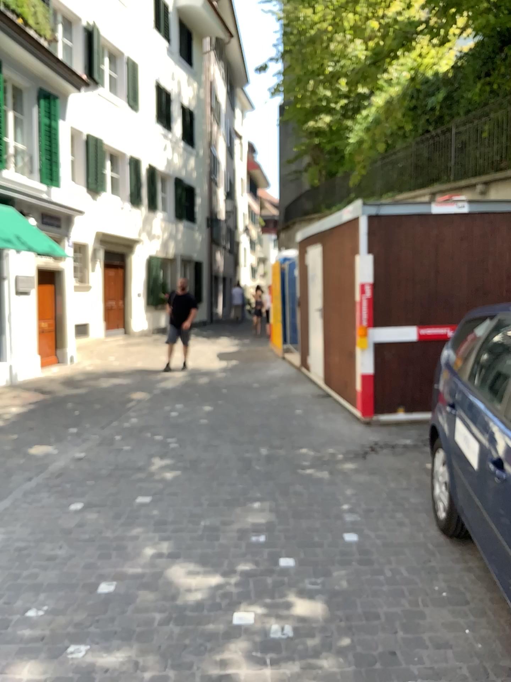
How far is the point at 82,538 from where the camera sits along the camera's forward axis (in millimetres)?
3703

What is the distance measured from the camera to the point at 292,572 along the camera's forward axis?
318 cm

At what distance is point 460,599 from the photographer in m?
2.86

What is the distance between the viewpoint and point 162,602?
115 inches

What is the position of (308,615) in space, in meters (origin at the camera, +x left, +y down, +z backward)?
(-0.25, 1.33, -2.77)

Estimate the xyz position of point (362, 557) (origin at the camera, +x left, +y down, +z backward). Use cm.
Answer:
(-61, 126, -334)

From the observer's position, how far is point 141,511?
161 inches

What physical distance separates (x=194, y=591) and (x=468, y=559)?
1535 millimetres

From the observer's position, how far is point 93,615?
9.32 ft

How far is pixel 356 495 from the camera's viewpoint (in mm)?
4266

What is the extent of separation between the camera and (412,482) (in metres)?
4.47

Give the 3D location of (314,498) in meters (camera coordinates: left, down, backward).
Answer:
(-0.42, 1.17, -4.26)

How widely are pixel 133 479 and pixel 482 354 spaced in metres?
2.94

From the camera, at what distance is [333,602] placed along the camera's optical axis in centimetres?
288
